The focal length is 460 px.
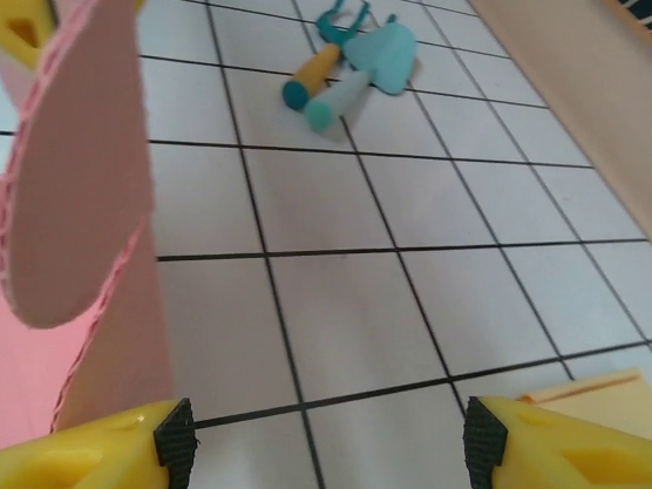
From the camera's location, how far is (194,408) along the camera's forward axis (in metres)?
0.23

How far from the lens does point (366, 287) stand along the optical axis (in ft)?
1.02

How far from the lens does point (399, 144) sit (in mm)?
422

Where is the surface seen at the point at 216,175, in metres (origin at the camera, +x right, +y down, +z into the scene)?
(-0.077, -0.049, 0.327)

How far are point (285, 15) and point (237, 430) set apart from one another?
427 millimetres

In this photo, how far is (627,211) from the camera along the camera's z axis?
1.592ft

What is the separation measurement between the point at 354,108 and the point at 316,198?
130mm

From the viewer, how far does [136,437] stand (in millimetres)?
73

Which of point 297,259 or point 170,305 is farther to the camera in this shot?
point 297,259

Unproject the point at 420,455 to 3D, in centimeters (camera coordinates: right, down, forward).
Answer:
(5.2, 11.7, 25.3)

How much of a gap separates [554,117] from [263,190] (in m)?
0.41

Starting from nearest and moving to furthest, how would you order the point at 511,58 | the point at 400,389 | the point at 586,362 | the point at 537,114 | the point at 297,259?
1. the point at 400,389
2. the point at 297,259
3. the point at 586,362
4. the point at 537,114
5. the point at 511,58

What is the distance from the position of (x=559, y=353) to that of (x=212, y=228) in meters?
0.26

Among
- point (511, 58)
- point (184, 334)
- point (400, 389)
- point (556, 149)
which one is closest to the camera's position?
point (184, 334)

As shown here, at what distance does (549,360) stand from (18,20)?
346mm

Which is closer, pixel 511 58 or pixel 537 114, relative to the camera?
pixel 537 114

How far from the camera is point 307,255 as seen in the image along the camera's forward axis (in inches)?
12.28

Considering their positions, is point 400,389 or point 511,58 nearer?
point 400,389

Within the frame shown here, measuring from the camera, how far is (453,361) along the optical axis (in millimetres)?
299

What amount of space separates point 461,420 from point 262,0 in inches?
17.79

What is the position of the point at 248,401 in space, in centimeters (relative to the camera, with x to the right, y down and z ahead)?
(-4.1, 8.2, 24.0)

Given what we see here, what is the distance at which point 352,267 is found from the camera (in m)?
0.32

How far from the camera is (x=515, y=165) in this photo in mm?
466
